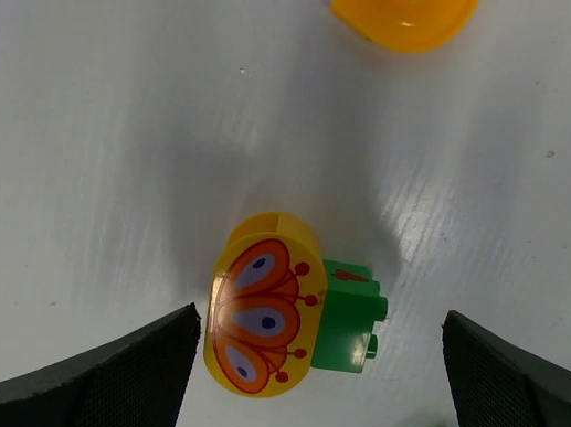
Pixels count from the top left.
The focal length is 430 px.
If the photo is flipped horizontally, on which side of the butterfly lego near (260, 303) would the green lego near (348, 318) appear: left or right? Format: JSON
Answer:
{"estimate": "left"}
If every pixel's y is replaced by the image height minus y, which side of the butterfly lego near (260, 303) does the green lego near (348, 318) land on, right or left? Format: JSON
Answer:
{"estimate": "right"}
